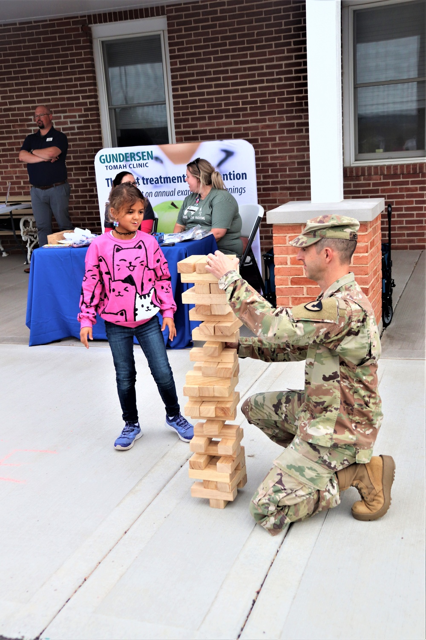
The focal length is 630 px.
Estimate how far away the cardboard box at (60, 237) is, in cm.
562.5
